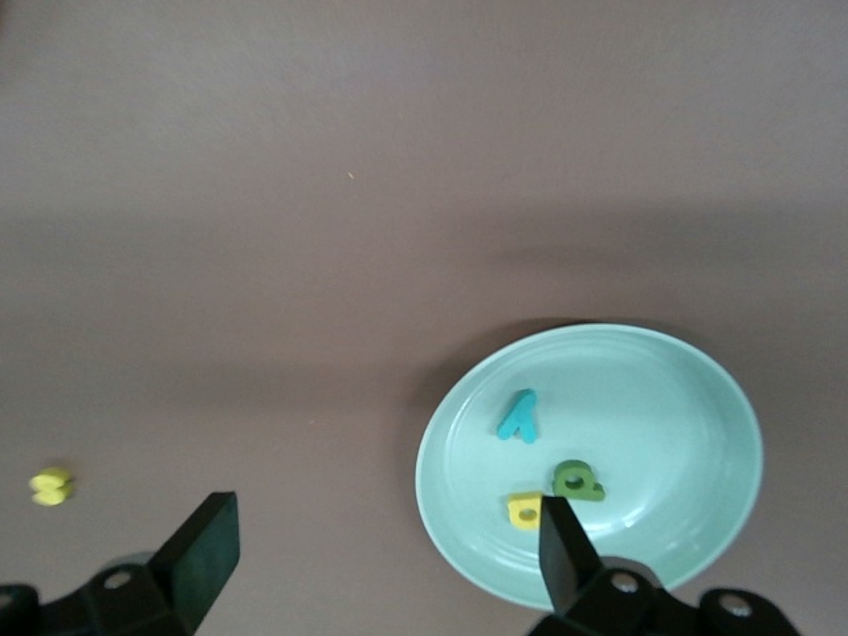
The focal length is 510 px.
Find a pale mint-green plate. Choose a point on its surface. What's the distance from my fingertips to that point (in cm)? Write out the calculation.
Where the fingertips would meet: at (393, 506), depth ~ 16.4 cm
Pale mint-green plate: at (637, 404), depth ~ 30.5 cm
Ahead = object depth - fingertip depth = 30.5 - 16.4 = 14.1 cm
Right of the fingertips ~ 13.6 cm
Down from the fingertips ~ -0.9 cm
Total distance = sqrt(ahead**2 + right**2 + down**2) = sqrt(14.1**2 + 13.6**2 + (-0.9)**2) = 19.6 cm
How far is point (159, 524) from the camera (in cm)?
35.9
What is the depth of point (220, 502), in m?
0.139
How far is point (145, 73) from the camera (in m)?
0.263
